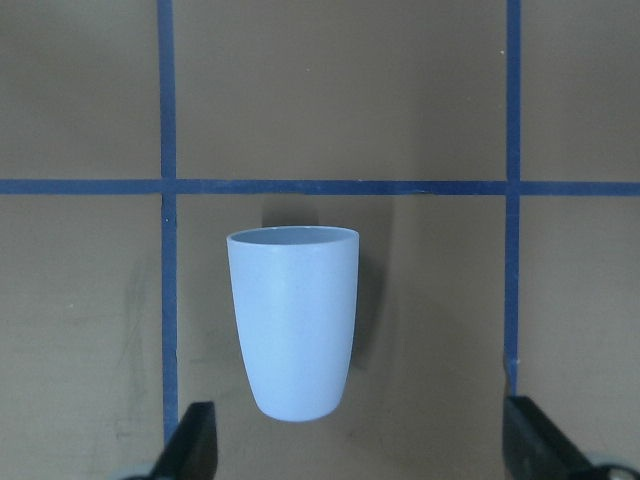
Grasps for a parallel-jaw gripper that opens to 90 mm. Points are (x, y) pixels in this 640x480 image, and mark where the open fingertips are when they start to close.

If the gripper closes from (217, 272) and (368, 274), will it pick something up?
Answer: Yes

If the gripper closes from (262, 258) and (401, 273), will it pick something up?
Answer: No

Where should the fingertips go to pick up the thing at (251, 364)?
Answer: [[220, 322], [370, 318]]

